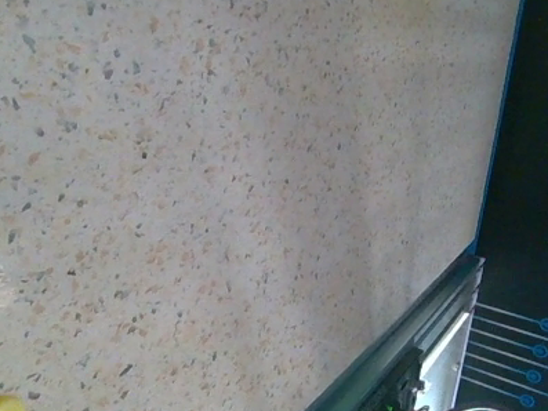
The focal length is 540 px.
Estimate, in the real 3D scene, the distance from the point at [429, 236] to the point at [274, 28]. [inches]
The distance is about 11 inches.
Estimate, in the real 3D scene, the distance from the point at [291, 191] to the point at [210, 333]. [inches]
The distance is about 3 inches.
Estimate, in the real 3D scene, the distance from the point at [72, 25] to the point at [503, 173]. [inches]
The distance is about 22 inches.
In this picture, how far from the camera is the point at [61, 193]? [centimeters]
Depth: 14 centimeters.
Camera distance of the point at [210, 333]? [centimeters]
Somewhere near 21 centimeters.
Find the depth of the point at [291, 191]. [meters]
0.24 meters.
